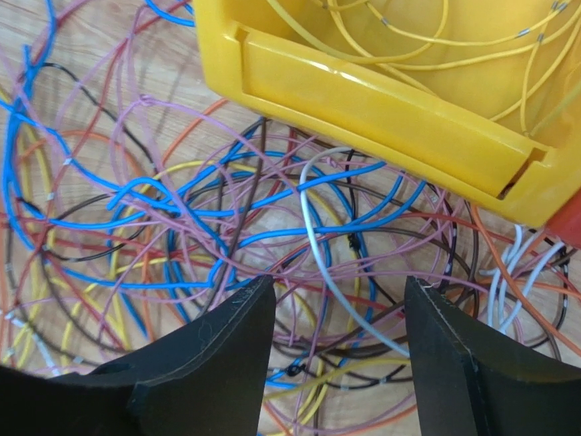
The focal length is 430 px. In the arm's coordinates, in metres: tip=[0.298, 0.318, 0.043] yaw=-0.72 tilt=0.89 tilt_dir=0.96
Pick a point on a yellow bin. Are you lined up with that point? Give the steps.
Yellow bin: at (491, 94)
Where the gripper would land if lowered vertically: (346, 281)
Gap right in the picture ≈ 0.056 m
Gap up in the picture ≈ 0.070 m
Picture right, in the arm's axes = (cos(yaw), sin(yaw)) = (cos(-0.72), sin(-0.72)) = (0.752, -0.659)
Picture up, in the arm's axes = (-sin(yaw), cos(yaw)) = (0.659, 0.752)
Move = gap right × picture right + gap up × picture up = 0.056 × (0.752, -0.659) + 0.070 × (0.659, 0.752) = (0.088, 0.016) m
New position = tip + move = (0.298, 0.318) + (0.088, 0.016) = (0.386, 0.334) m
Length of the move = √(0.088² + 0.016²) = 0.089 m
Lined up (within 0.02 m)? 0.089 ≥ 0.02, so no
